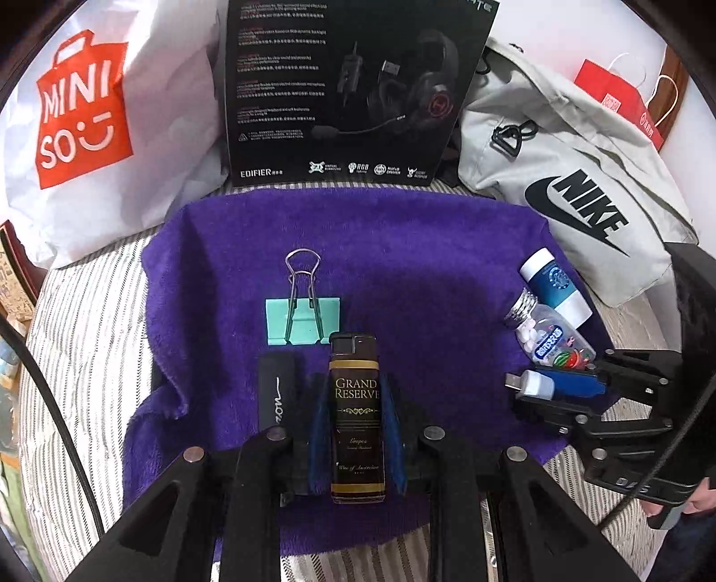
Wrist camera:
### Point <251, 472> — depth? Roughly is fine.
60 millimeters

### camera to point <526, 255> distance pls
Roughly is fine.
236 millimeters

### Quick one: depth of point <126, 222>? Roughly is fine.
152 millimeters

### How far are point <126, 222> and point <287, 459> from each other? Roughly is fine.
212 millimeters

